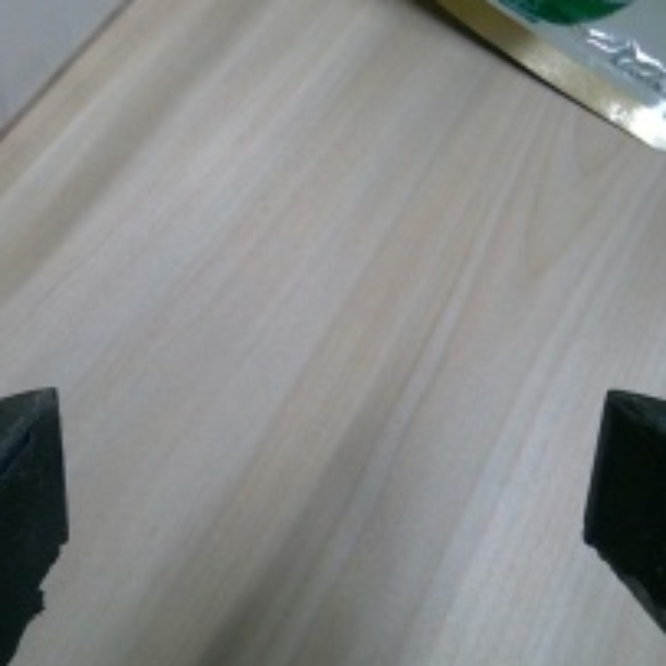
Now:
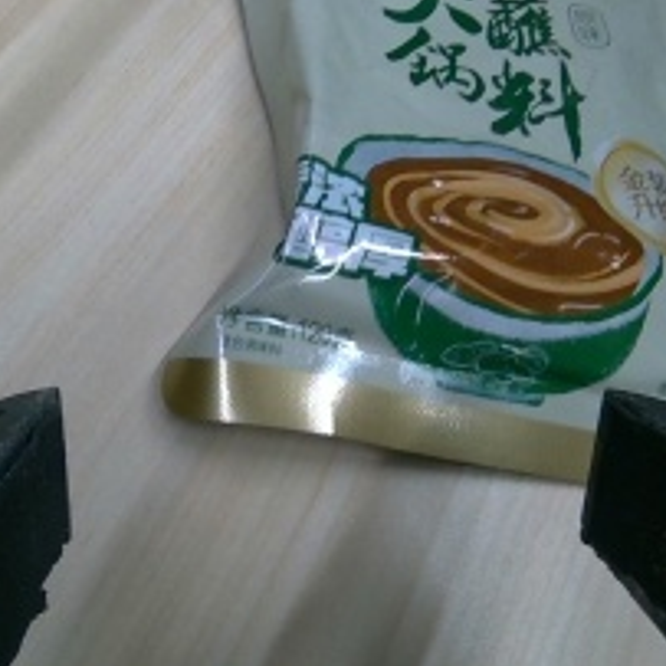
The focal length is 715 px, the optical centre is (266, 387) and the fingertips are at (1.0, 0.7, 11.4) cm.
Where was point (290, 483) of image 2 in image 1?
[326, 492]
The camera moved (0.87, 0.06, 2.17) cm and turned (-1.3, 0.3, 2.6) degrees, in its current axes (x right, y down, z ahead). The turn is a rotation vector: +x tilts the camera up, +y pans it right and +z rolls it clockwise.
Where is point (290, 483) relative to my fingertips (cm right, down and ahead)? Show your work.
Match in image 1: (326, 492)
Lens distortion: small
With the camera's turn undone = (326, 492) rotated by (1.3, -0.3, -2.6) degrees = (326, 473)
Parallax in x = 326 - 290 = 36 px
Pixels from centre = 326 - 266 = 60 px
Depth = (focal length * move right - pixels from centre * move ahead) / parallax = (715 * 0.87 - 60 * 2.17) / 36 = (622.05 - 130.2) / 36 = 491.85 / 36 = 13.7 cm
Right of the camera = (x - centre x) * depth / focal length = (290 - 266) * 13.7 / 715 = 0.5 cm
Down from the camera = (y - centre y) * depth / focal length = (483 - 387) * 13.7 / 715 = 1.8 cm
Offset = (right, down, depth) - fingertips = (0.5, 1.8, 13.7) - (1.0, 0.7, 11.4) = (-0.5, 1.1, 2.3) cm
Between the fingers? no
